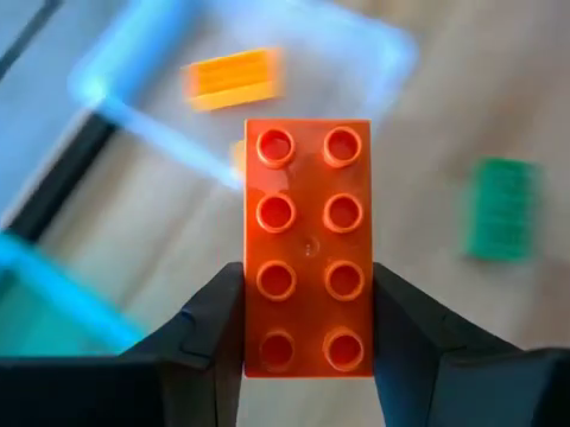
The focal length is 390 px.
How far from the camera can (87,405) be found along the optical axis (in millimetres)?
34

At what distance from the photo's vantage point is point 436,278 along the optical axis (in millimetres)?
252

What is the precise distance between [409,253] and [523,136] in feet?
0.373

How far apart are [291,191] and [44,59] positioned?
1611mm

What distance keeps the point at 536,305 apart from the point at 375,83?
7.26 inches

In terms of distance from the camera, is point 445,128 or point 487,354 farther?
point 445,128

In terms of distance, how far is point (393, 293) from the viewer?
0.279ft

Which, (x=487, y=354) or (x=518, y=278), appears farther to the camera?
(x=518, y=278)

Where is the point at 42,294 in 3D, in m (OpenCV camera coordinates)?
(-0.184, 0.061, 0.281)

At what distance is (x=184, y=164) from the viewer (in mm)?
296

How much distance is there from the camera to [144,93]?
0.309 m

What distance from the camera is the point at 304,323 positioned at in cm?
9.0

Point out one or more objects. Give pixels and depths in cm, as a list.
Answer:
- red block [310,242]: 9.3 cm

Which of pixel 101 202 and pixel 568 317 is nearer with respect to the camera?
pixel 568 317

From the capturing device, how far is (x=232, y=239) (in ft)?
0.904

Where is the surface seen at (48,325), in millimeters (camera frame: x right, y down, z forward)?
(-175, 83, 274)

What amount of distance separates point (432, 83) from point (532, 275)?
0.149 metres

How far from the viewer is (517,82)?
0.280 metres
